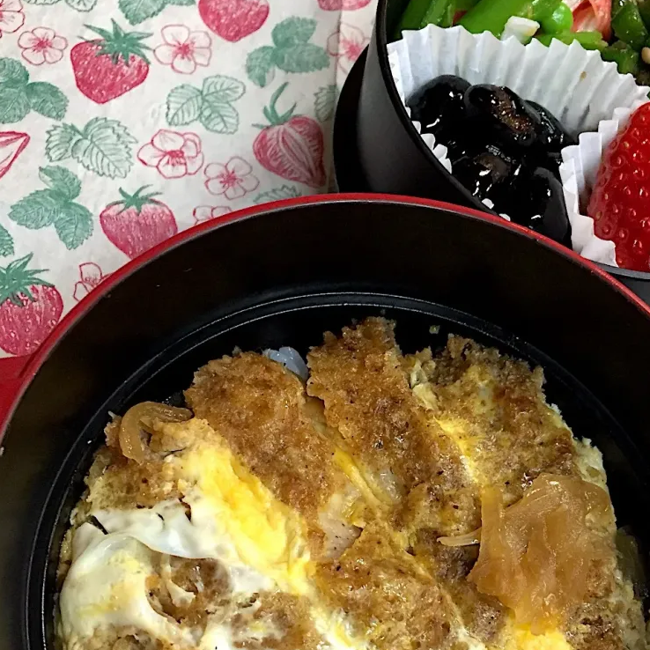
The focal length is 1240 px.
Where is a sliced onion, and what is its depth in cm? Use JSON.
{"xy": [141, 424], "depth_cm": 22.3}
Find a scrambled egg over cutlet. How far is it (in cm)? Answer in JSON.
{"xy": [342, 557], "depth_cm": 22.2}
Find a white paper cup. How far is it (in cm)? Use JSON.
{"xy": [543, 84], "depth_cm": 28.1}
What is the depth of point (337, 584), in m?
0.22
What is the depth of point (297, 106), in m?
0.29
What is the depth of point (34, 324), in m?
0.26
